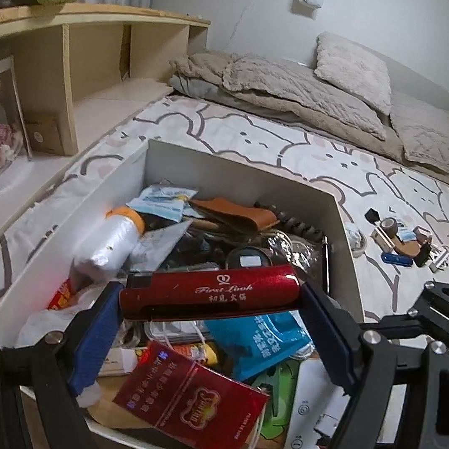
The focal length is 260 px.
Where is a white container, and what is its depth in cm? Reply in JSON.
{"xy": [158, 160], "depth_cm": 33.9}
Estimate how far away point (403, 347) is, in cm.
6.1
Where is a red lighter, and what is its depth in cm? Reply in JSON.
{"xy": [251, 291], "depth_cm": 10.6}
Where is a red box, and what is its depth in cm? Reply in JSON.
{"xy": [202, 408], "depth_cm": 12.9}
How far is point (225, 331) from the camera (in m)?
0.184
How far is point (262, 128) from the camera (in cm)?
75.3
